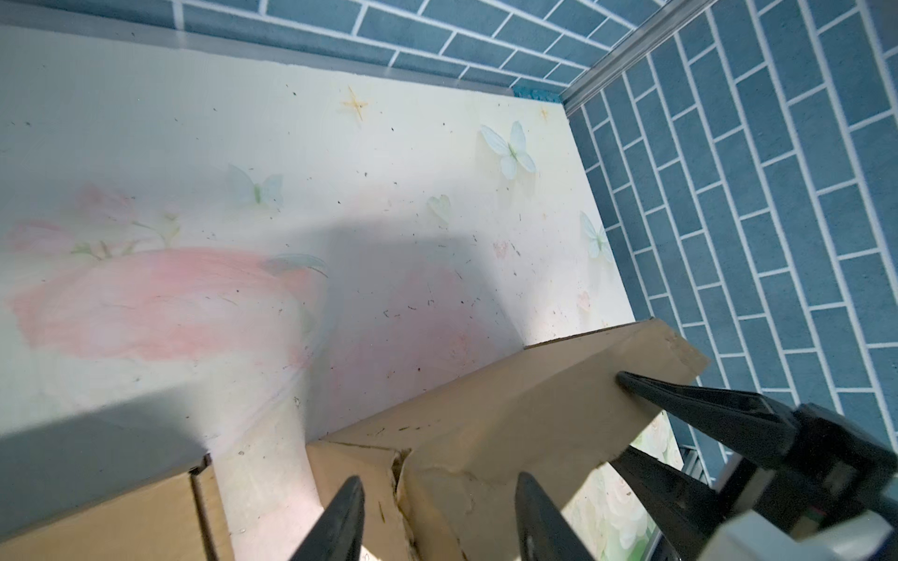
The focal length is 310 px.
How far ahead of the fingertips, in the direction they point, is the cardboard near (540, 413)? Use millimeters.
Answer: roughly 65 millimeters
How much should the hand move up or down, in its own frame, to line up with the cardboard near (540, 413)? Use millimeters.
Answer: down 37 millimeters
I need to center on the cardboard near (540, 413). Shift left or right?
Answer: right
